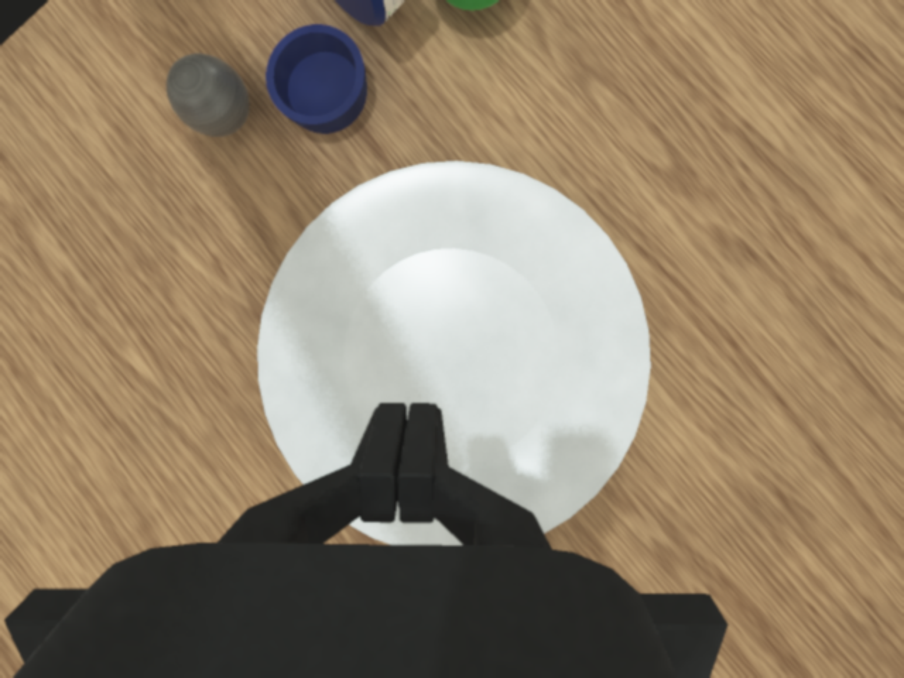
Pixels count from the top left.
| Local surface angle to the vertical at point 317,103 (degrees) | 90 |
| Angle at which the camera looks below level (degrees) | 86 |
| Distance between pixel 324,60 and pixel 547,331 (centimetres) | 21.3 |
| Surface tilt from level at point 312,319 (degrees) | 12 |
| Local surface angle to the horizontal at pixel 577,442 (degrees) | 11 |
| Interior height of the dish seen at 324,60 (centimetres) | 1.4 |
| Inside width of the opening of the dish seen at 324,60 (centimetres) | 4.9 |
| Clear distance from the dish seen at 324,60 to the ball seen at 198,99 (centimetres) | 1.2 |
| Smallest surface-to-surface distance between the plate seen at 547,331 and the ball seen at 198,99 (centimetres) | 7.2 |
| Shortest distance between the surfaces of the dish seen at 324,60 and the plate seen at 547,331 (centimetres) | 4.0 |
